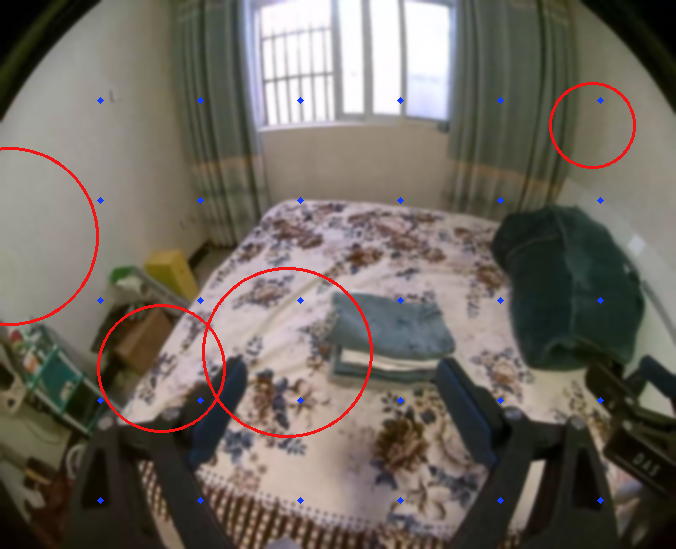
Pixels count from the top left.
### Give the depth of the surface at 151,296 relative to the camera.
about 1.31 metres

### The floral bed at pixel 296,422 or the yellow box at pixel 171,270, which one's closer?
the floral bed

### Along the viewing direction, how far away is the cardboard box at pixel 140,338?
about 1.19 metres

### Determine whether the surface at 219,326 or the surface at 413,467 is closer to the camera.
the surface at 413,467

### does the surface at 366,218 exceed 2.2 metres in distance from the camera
no

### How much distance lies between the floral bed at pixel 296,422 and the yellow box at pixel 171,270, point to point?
about 1.40 metres

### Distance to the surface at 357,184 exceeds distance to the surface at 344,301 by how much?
about 1.02 metres

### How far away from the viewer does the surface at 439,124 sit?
about 1.42 metres

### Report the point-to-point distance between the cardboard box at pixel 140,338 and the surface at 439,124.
about 2.36 metres

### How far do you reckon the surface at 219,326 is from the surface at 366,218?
about 0.99 metres

